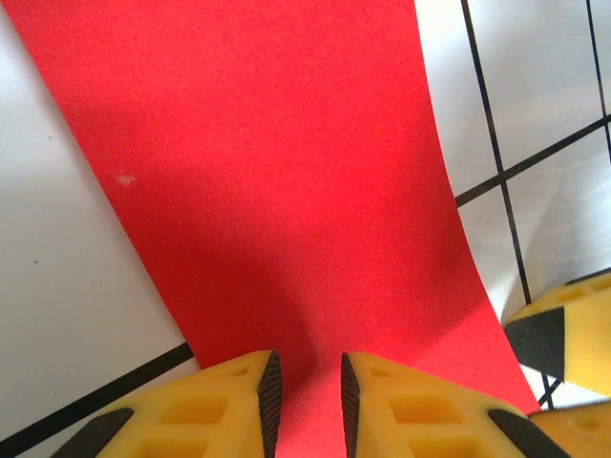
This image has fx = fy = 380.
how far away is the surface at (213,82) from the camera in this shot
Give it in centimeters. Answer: 8.7 cm
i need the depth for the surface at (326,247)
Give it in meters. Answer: 0.104 m
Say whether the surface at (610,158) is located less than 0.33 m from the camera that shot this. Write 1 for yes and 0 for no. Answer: 1
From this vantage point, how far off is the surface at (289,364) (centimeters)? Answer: 9.8 cm
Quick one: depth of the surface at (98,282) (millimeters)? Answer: 75 mm
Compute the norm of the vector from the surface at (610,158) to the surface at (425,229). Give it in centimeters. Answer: 14.9 cm
